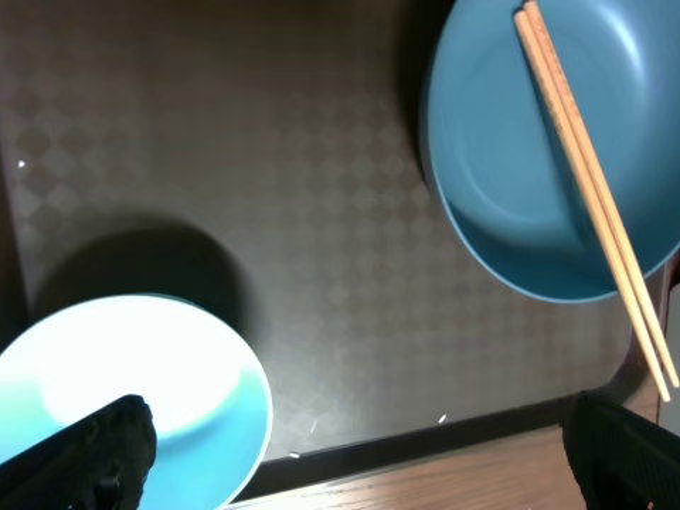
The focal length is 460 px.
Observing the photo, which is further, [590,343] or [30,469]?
[590,343]

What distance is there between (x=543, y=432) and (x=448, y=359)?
0.341 ft

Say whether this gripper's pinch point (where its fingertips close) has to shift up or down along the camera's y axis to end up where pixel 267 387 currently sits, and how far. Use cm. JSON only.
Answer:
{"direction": "down", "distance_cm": 2.7}

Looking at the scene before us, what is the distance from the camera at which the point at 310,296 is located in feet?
0.862

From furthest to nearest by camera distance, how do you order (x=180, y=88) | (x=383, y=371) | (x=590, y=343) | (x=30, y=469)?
(x=590, y=343)
(x=383, y=371)
(x=180, y=88)
(x=30, y=469)

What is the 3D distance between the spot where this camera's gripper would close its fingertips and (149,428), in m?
0.044

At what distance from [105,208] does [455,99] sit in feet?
0.641

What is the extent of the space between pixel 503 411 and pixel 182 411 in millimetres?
211

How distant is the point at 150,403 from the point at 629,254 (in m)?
0.278

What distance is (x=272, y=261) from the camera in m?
0.254

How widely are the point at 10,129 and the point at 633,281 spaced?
0.328 meters

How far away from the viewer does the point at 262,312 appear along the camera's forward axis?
0.844 ft

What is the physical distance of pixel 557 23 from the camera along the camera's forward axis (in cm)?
27.1

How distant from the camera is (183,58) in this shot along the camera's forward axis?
0.224m

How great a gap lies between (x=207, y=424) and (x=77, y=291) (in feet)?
0.317

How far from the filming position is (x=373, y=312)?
0.903 ft

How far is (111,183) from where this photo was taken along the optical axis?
225 millimetres

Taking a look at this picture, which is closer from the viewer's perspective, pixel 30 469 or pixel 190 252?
pixel 30 469

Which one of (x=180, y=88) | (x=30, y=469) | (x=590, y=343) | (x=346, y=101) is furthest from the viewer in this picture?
(x=590, y=343)

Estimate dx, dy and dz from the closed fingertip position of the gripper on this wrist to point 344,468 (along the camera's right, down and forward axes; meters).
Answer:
(0.001, 0.098, 0.188)

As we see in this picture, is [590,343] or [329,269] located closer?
[329,269]

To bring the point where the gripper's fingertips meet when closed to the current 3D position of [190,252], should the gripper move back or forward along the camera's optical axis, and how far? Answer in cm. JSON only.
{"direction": "forward", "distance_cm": 14.6}

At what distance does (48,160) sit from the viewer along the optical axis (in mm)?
217

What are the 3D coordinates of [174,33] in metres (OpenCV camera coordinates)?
(-0.079, -0.106, 0.221)

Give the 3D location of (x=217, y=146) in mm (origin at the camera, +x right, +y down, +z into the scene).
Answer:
(-62, -55, 236)

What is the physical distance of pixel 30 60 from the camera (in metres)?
0.208

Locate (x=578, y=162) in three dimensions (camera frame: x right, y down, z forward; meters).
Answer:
(0.136, -0.053, 0.257)
